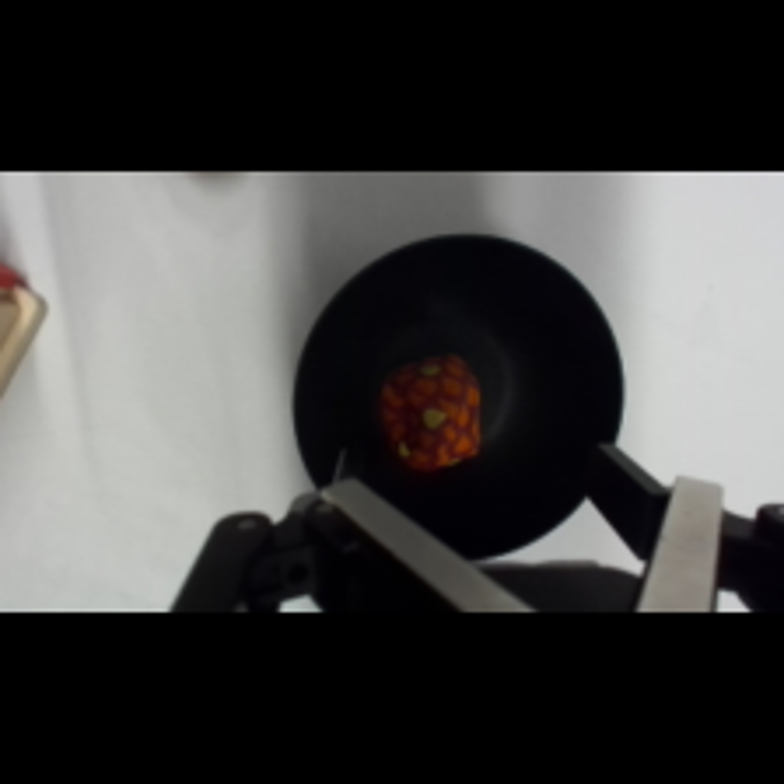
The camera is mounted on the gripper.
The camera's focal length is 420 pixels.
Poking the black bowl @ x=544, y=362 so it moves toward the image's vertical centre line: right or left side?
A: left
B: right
B
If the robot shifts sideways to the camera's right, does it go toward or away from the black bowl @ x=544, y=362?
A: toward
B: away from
A
